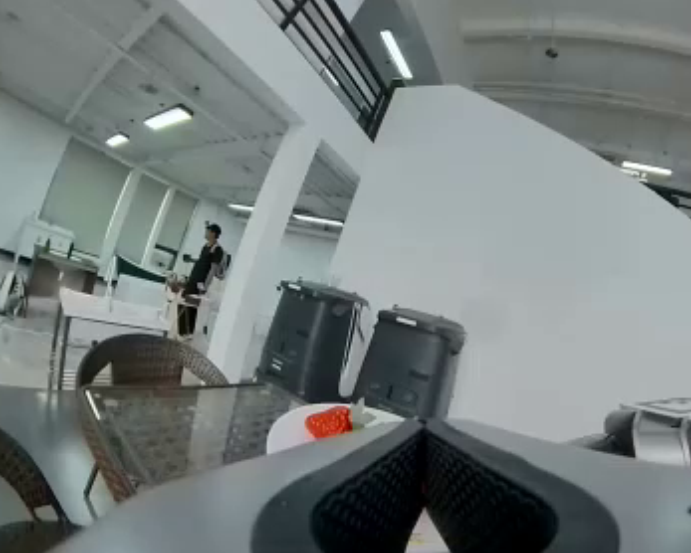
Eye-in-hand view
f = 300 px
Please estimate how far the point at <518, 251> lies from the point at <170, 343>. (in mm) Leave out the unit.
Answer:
2368
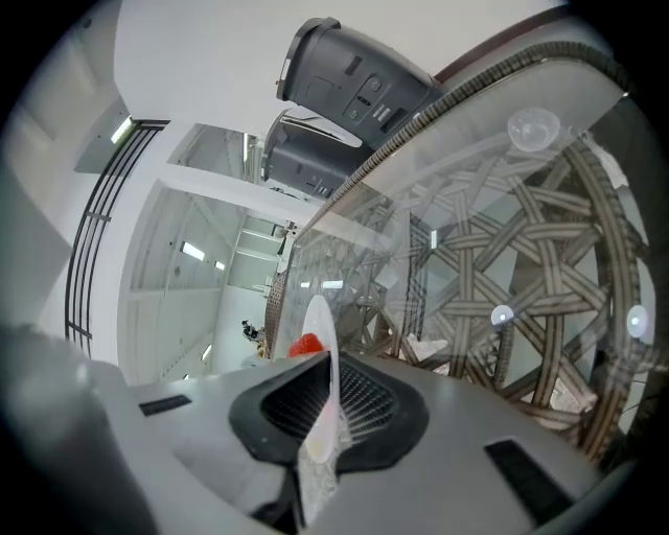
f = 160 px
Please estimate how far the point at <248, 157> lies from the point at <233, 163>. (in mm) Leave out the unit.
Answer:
512
